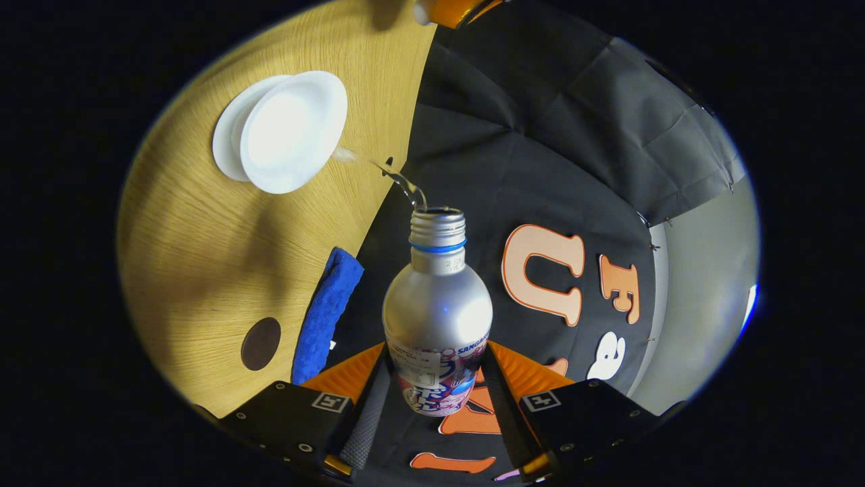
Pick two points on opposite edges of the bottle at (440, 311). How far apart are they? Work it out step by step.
True size ≈ 5.1 cm
Endpoints: (382, 311), (491, 311)
Size in the image = 491 − 382 = 109 px
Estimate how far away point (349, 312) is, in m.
0.483
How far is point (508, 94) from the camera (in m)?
0.513
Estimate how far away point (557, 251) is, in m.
0.603
